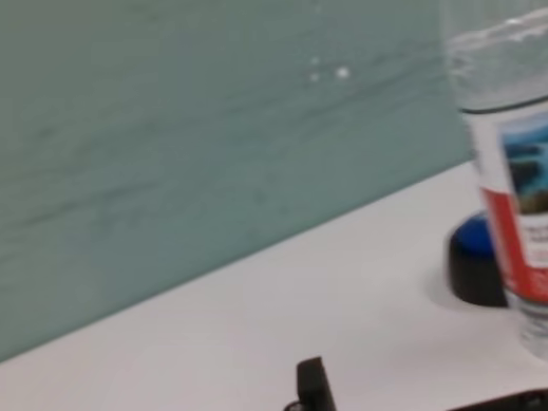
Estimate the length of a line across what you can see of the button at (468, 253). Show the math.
Actual size ≈ 5.1 cm
Endpoints: (462, 224), (480, 305)
Apparent size = sqrt((480 - 462)^2 + (305 - 224)^2) = 83 px
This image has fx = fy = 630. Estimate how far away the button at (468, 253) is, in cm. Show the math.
Distance from the camera = focal length * actual size / apparent size = 630 * 5.1 / 83 = 38.7 cm
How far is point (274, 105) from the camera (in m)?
0.552
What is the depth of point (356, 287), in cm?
44.1
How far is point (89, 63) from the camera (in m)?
0.501
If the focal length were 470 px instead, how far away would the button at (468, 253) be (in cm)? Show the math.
Distance from the camera = focal length * actual size / apparent size = 470 * 5.1 / 83 = 28.9 cm
